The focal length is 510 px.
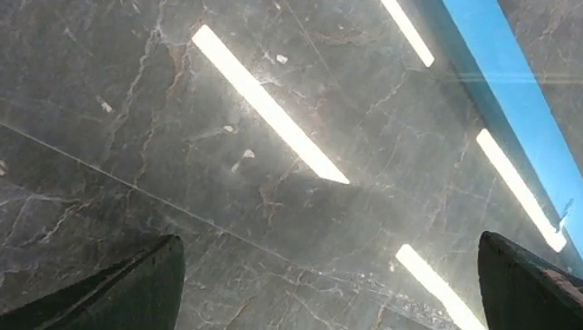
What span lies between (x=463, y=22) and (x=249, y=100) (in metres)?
0.074

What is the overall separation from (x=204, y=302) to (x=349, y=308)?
0.184 feet

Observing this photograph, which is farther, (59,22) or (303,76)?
(303,76)

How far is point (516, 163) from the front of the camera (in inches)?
8.31

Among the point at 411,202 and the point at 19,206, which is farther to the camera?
the point at 411,202

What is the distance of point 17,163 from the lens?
0.137 meters

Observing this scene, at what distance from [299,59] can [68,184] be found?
3.03 inches

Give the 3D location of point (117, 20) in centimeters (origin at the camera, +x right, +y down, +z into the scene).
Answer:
(-4.6, -3.8, 14.1)

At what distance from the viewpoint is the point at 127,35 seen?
143 mm

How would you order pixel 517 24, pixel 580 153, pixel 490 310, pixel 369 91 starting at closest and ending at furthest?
pixel 490 310
pixel 369 91
pixel 517 24
pixel 580 153

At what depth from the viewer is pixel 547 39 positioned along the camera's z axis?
0.682 feet

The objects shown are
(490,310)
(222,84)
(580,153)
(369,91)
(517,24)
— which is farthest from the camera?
(580,153)

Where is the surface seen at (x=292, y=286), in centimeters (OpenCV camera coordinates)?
(0.1, 4.3, 17.8)

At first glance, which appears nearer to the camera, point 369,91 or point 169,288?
point 169,288

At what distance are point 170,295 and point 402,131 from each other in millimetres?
99

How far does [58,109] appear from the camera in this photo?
13.9cm

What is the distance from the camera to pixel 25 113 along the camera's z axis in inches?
5.36

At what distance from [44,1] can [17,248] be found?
0.064 metres

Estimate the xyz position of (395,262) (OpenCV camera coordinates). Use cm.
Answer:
(4.1, 3.8, 19.5)

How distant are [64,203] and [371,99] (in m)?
0.102

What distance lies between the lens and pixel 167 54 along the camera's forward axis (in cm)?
14.8

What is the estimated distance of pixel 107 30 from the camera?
14.1cm

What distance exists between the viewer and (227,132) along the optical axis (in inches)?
6.24
